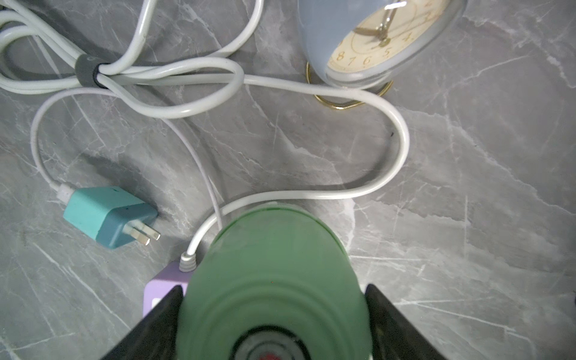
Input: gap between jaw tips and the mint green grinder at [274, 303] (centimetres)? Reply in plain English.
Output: The distance separating the mint green grinder at [274, 303] from the fingertips is 3.4 cm.
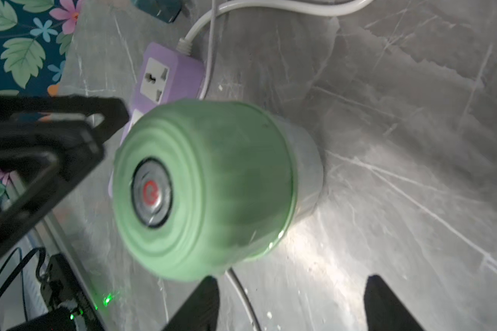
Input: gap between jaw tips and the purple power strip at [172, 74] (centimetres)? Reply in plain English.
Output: The distance separating the purple power strip at [172, 74] from the fingertips is 20.2 cm.
